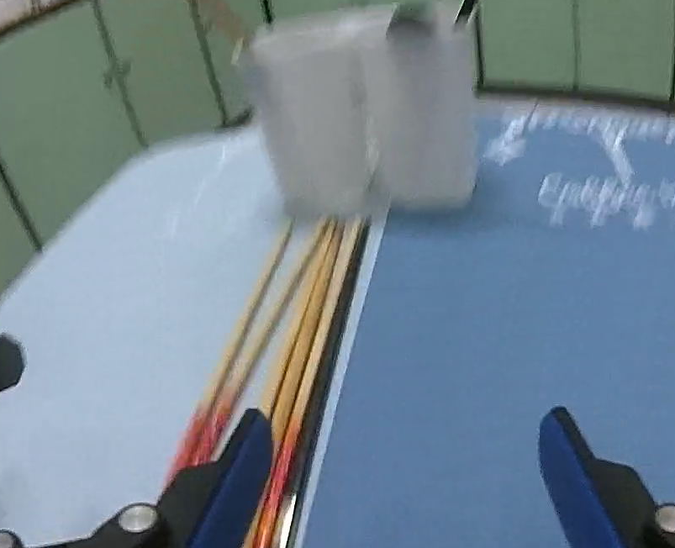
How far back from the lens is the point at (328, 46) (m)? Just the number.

0.285

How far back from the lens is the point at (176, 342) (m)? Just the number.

0.286

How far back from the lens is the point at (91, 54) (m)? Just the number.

1.394

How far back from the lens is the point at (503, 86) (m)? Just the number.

1.818

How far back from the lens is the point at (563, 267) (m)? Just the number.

0.265

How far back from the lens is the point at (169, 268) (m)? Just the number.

0.351

